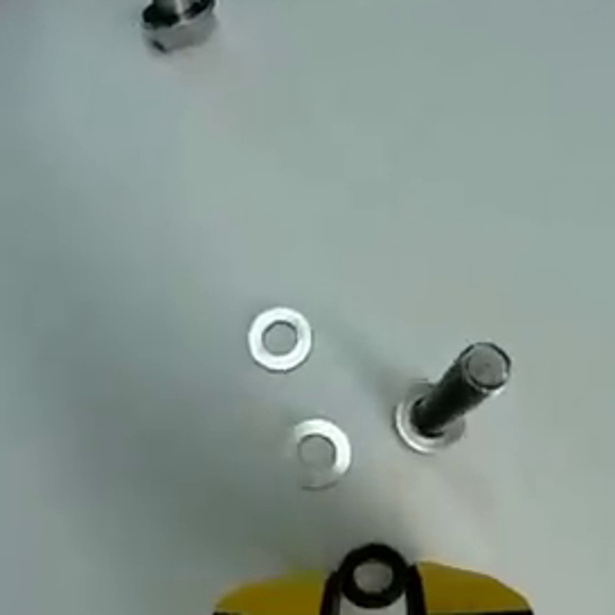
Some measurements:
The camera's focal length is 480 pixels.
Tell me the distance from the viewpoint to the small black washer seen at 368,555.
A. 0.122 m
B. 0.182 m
A. 0.122 m

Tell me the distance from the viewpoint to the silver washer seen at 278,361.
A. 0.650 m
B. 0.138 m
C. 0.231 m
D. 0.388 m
B. 0.138 m

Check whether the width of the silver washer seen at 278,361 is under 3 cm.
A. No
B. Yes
B. Yes

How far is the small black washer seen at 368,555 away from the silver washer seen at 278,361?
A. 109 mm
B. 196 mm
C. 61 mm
C. 61 mm

